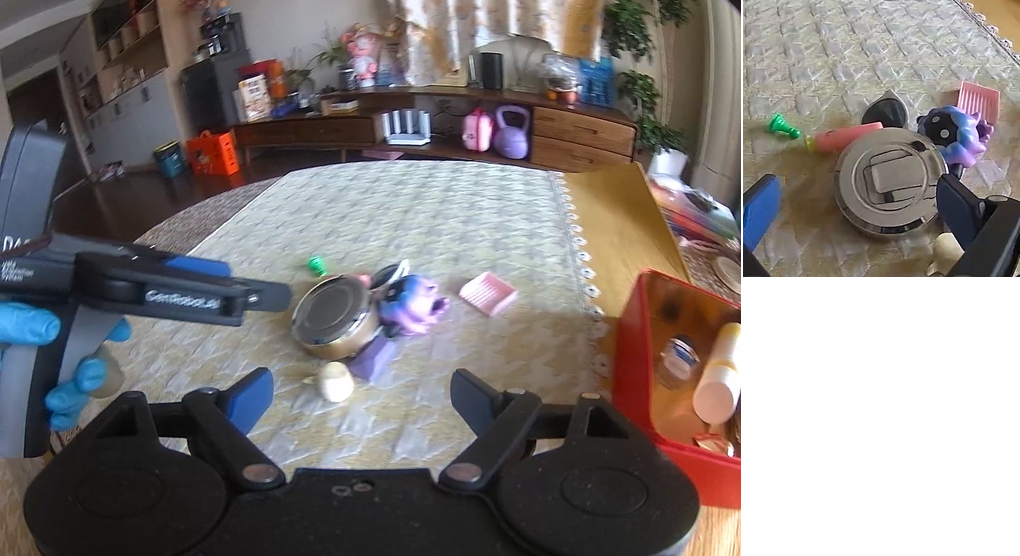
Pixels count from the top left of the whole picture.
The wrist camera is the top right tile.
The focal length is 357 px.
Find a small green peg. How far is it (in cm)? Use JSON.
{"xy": [783, 126], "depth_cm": 28.6}
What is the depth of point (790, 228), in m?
0.227
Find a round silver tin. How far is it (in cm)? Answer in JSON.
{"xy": [890, 187], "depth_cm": 22.1}
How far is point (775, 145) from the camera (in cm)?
28.1
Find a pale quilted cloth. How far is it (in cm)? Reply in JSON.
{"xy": [749, 45], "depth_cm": 38.4}
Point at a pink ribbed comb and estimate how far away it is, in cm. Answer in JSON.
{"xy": [979, 99], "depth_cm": 34.2}
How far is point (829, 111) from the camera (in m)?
0.317
